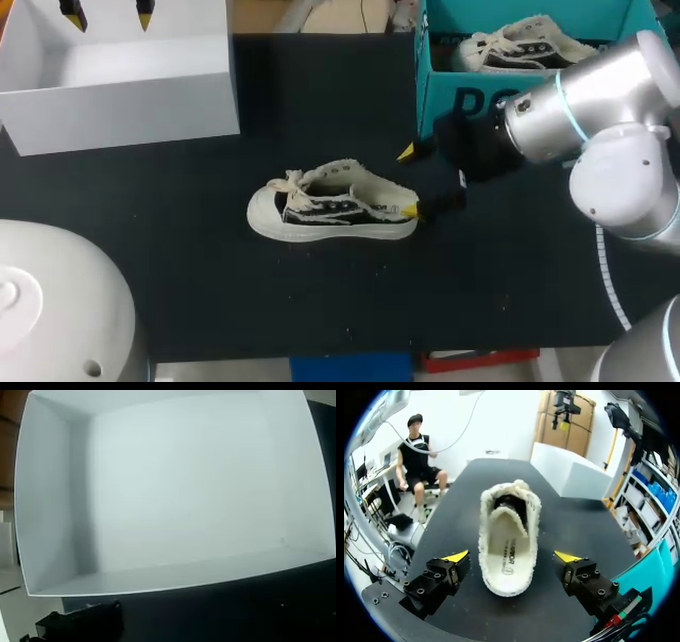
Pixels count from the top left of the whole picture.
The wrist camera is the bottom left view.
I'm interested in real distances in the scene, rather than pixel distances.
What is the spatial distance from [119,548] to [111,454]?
16.2cm

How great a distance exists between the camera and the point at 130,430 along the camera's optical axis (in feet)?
1.186

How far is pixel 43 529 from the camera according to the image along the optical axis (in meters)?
0.289

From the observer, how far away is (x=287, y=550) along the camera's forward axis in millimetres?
281

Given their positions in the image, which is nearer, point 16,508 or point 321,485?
point 321,485

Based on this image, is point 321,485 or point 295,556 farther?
point 295,556

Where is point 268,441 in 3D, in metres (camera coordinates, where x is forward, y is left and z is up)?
(0.328, -0.169, 0.131)

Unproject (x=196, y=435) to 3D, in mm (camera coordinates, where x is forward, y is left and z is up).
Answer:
(346, -44, 136)

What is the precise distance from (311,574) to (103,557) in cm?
36.9

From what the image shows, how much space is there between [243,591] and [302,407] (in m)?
0.290

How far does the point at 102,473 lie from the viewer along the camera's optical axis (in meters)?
0.365

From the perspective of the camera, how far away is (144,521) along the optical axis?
1.154 feet

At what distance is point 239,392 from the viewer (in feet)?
1.103

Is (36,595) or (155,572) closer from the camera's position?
(36,595)

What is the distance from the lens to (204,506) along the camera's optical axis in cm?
34.0

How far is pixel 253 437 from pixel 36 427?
35.6cm

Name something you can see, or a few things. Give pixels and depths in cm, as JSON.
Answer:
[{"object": "white box", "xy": [171, 471], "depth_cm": 34.9}]

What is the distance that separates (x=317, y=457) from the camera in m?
0.193
